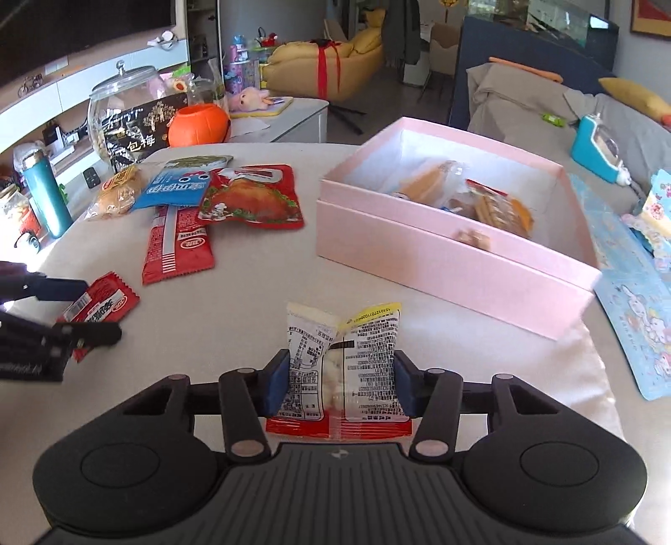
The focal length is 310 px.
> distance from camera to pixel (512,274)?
173 mm
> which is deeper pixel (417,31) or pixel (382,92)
pixel (382,92)
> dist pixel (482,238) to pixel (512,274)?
31 mm
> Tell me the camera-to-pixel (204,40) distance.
1890 mm
